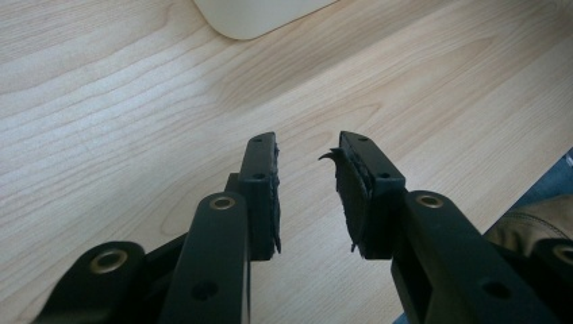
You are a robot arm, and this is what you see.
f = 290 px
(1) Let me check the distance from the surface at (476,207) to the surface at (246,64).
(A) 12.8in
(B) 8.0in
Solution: B
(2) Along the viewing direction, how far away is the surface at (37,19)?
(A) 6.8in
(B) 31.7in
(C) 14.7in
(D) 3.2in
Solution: A
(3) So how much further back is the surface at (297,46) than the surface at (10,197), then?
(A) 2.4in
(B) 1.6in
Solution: A
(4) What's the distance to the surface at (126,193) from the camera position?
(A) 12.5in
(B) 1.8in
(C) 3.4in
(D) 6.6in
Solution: D
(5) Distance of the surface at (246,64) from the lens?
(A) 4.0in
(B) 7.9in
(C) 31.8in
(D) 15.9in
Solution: B
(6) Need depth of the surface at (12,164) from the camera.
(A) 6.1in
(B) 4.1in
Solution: A
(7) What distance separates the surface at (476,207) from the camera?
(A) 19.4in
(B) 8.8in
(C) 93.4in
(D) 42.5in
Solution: B
